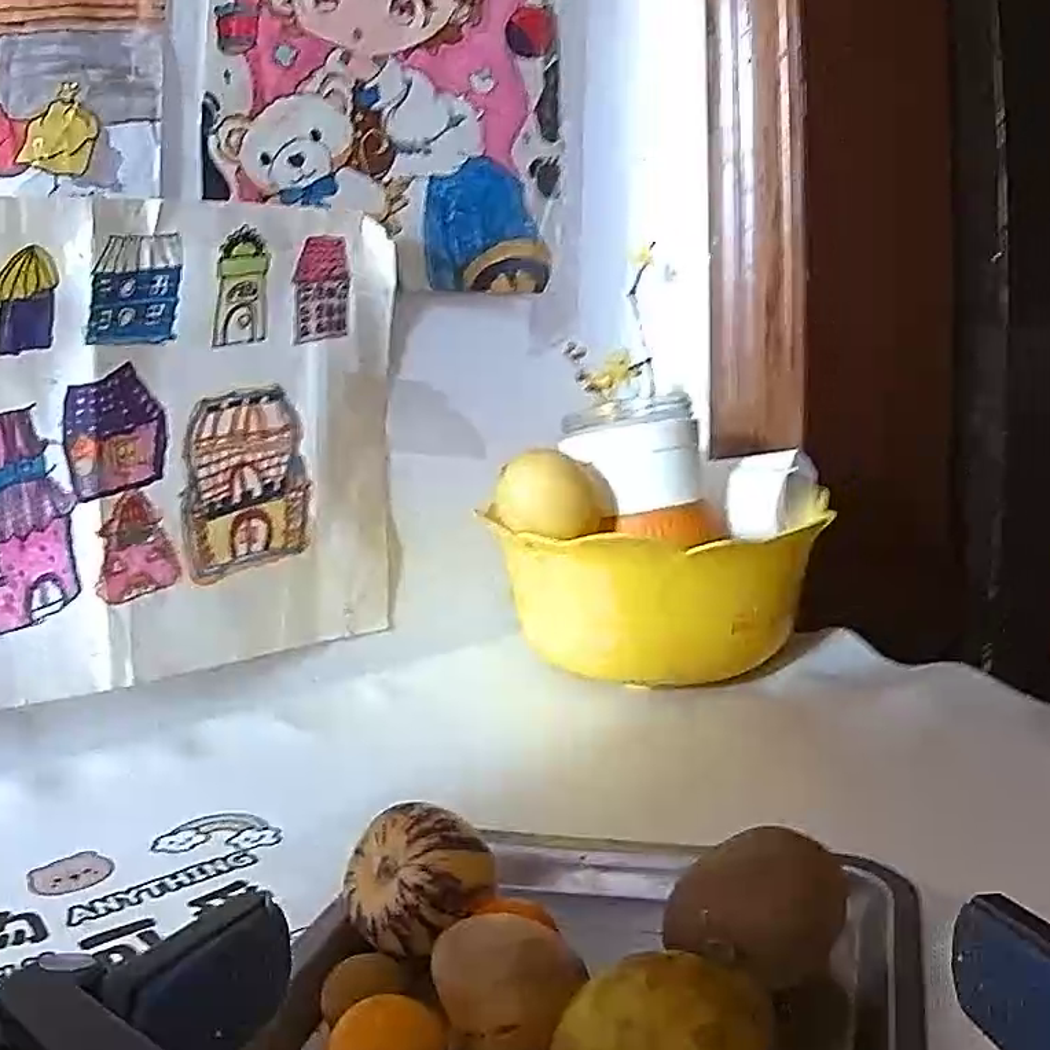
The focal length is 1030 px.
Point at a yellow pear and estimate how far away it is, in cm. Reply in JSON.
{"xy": [660, 1039], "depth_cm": 22.8}
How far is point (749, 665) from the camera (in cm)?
58.7
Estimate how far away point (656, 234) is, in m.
0.68
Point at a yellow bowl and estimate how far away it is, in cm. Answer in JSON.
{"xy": [657, 597], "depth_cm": 54.1}
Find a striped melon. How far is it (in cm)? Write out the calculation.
Position in the image: (421, 881)
Edge pixels: (357, 933), (469, 823)
Apparent span = sqrt((469 - 357)^2 + (933 - 823)^2) = 157 px
True span ≈ 5.2 cm
Depth = focal length * true span / apparent span = 1030 * 5.2 / 157 = 34.1 cm
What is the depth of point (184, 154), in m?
0.47
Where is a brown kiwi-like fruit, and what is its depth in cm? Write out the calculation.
Position in the image: (753, 906)
Edge pixels: (685, 869), (839, 937)
Apparent span = sqrt((839 - 685)^2 + (937 - 869)^2) = 168 px
True span ≈ 5.2 cm
Depth = focal length * true span / apparent span = 1030 * 5.2 / 168 = 31.9 cm
